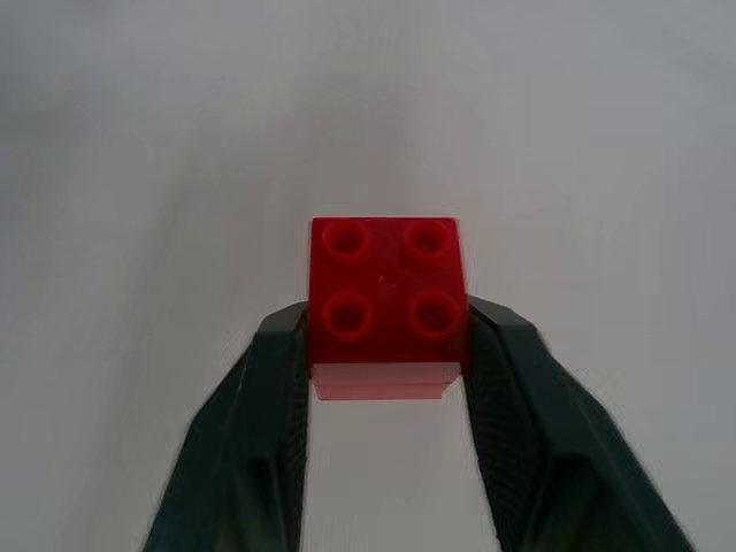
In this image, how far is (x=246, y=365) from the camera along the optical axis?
0.07 meters

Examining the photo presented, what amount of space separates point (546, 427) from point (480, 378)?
0.02m

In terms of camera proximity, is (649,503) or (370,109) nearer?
(649,503)

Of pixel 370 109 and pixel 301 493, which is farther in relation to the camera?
pixel 370 109

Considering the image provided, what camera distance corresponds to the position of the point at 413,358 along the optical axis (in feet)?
0.27

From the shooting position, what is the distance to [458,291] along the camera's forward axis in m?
0.09

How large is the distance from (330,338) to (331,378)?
0.01m

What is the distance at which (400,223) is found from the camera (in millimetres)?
92

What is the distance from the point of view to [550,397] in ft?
0.20

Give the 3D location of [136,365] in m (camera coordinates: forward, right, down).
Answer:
(0.165, -0.082, 0.033)

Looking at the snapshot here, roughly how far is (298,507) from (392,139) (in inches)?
7.40

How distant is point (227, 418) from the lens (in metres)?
0.06

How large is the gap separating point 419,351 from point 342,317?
0.051 ft

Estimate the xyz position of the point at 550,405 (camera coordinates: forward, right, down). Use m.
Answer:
(0.061, 0.026, 0.018)

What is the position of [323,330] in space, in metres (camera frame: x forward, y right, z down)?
(0.085, -0.007, 0.010)

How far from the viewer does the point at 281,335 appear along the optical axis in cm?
7.5

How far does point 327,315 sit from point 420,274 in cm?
2.0

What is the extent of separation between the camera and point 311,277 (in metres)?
0.09

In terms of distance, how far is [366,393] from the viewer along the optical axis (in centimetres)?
10.8

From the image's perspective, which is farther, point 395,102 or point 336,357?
point 395,102

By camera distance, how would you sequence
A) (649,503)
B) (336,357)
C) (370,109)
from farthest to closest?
(370,109)
(336,357)
(649,503)

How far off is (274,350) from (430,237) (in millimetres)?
40

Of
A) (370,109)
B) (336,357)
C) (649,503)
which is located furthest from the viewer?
(370,109)
